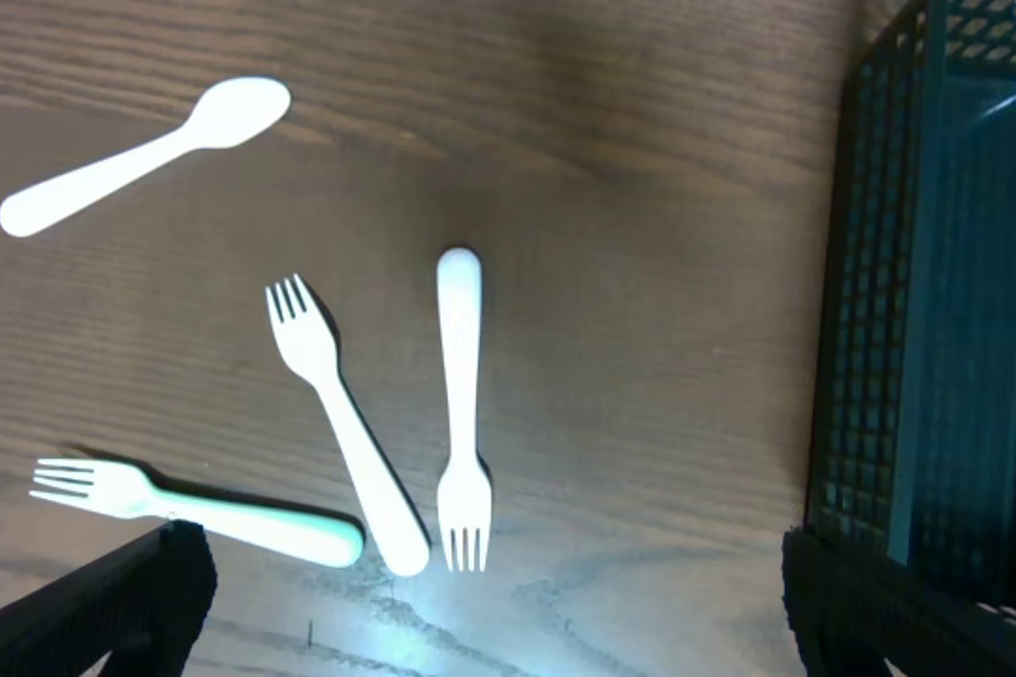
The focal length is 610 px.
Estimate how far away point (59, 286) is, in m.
0.31
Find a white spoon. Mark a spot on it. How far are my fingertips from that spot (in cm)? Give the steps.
Where the fingertips would meet: at (482, 555), depth ~ 9.5 cm
White spoon: at (147, 151), depth ~ 31.5 cm
Ahead = object depth - fingertip depth = 31.5 - 9.5 = 22.0 cm
Right of the fingertips ~ -17.6 cm
Down from the fingertips ~ -13.2 cm
Distance = sqrt(ahead**2 + right**2 + down**2) = sqrt(22.0**2 + (-17.6)**2 + (-13.2)**2) = 31.1 cm
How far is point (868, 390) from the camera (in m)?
0.26
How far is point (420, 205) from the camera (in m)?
0.32
